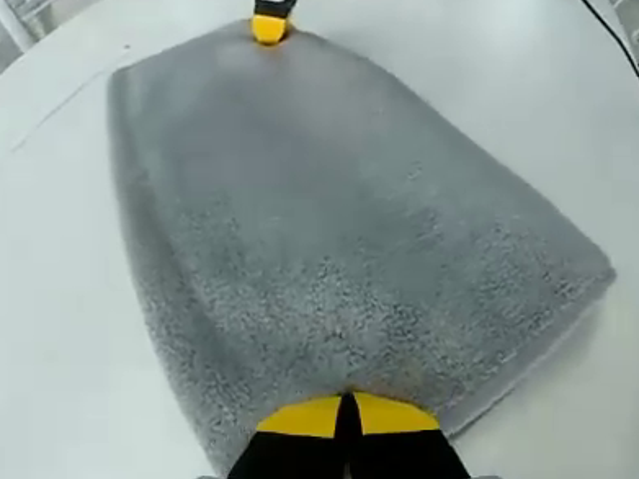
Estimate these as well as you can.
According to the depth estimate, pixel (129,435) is 0.118 m from the camera.
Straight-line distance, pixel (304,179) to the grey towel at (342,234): 0.038 m.
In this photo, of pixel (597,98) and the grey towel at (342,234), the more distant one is pixel (597,98).
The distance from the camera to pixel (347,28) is 0.294 m.
